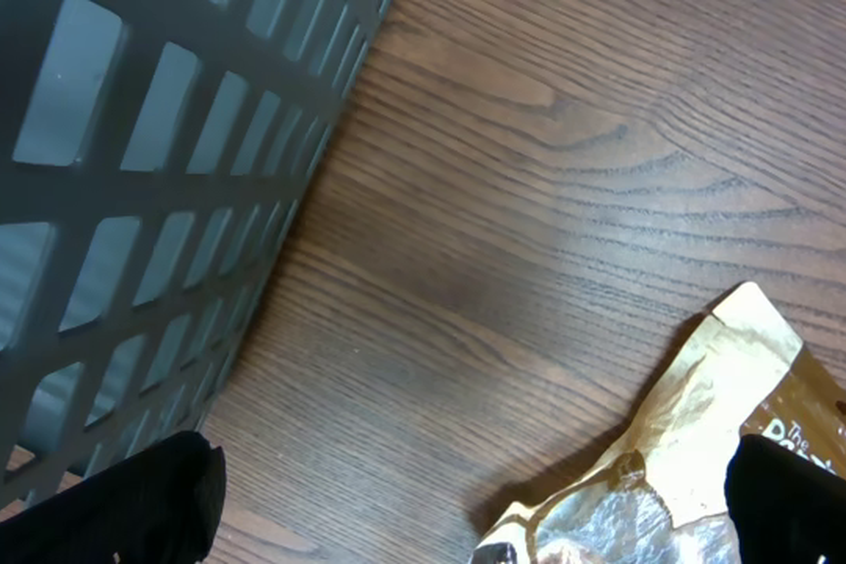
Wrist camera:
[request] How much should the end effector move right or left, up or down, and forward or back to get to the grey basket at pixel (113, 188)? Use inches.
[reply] 2.6 inches left, 1.8 inches up and 0.9 inches forward, relative to the hand.
